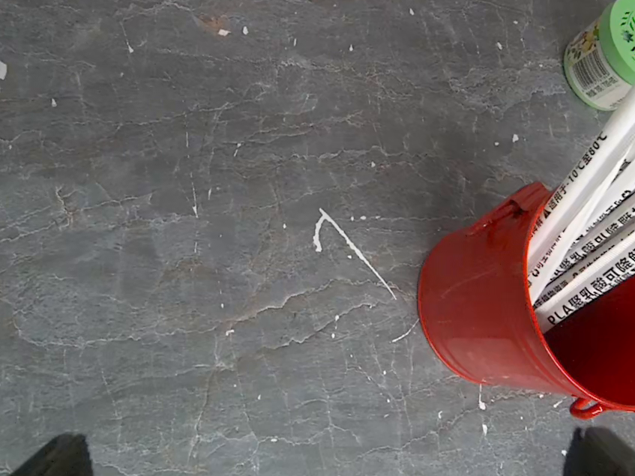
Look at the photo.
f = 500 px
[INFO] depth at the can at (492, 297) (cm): 23.6
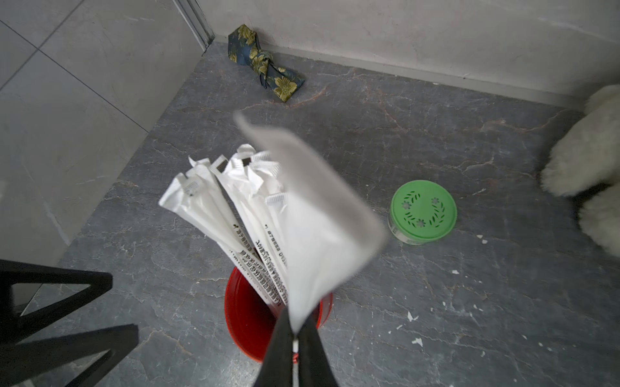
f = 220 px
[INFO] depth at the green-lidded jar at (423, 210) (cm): 24.9
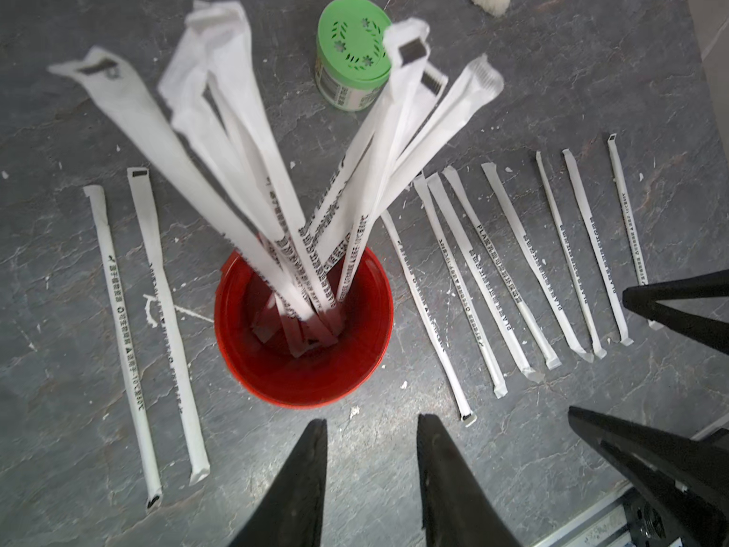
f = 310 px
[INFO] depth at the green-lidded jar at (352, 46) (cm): 24.9
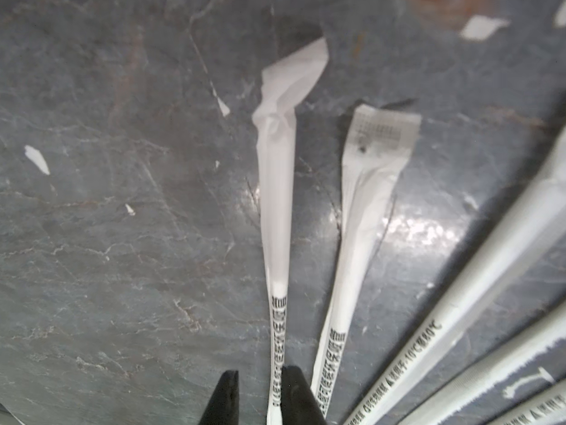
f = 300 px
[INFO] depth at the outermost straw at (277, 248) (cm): 10.2
